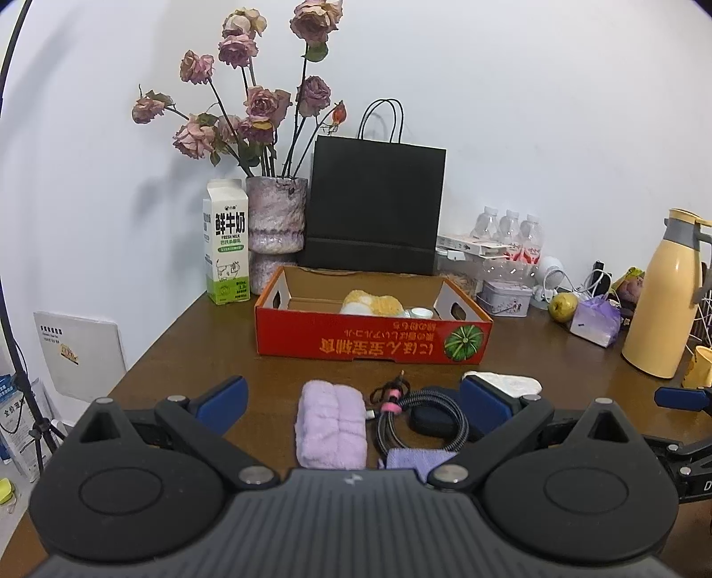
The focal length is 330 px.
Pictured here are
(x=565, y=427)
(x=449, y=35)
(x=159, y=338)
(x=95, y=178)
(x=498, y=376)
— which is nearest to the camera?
(x=565, y=427)

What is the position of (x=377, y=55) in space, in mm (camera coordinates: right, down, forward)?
(53, -544, 606)

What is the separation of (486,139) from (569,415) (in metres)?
0.765

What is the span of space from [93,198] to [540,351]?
1.100 metres

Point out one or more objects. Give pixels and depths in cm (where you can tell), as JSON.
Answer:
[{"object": "milk carton", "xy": [226, 249], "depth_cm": 57.4}, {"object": "black paper bag", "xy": [374, 205], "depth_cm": 61.4}, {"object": "lilac rolled towel", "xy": [332, 427], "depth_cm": 25.9}, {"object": "yellow thermos", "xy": [663, 294]}, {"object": "red cardboard box", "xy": [374, 345], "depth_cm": 44.1}, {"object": "coiled braided cable", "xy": [418, 418]}]

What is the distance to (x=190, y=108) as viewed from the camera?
24.33 inches

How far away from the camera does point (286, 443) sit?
0.289 metres

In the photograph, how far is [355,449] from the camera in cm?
25.4

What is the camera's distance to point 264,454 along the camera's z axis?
27.2 centimetres

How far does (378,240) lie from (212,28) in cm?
66.9

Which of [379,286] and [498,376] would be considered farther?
[379,286]

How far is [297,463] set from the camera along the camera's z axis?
26.7 cm

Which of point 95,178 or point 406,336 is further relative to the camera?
point 95,178

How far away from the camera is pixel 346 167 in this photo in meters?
0.593

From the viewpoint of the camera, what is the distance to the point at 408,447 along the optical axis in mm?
271

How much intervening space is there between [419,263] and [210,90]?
61.9 cm

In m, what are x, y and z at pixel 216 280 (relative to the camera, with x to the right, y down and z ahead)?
(-0.256, -0.028, 0.579)

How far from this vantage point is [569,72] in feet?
1.996
